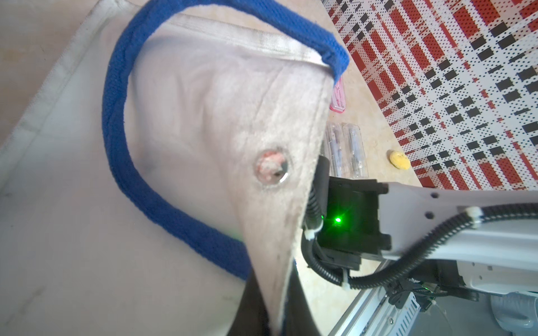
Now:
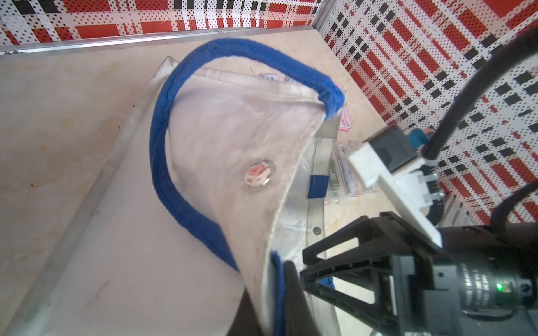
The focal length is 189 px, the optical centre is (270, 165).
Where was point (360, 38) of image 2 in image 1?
[365, 15]
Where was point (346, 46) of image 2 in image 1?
[350, 23]
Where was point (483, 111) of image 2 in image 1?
[480, 106]
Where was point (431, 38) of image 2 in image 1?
[440, 22]
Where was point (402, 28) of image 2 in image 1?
[411, 8]
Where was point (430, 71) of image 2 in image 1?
[434, 58]
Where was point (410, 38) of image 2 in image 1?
[418, 20]
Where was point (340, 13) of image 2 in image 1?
out of view
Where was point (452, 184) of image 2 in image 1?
[439, 180]
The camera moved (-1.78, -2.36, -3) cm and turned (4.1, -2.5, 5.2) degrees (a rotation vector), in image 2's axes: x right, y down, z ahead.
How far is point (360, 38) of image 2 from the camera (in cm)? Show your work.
Match in image 1: (365, 15)
Lens distortion: small, but non-square pixels can throw off triangulation
Depth: about 66.4 cm
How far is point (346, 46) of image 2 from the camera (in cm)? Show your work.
Match in image 1: (350, 23)
Lens distortion: small, but non-square pixels can throw off triangulation
Depth: about 71.1 cm
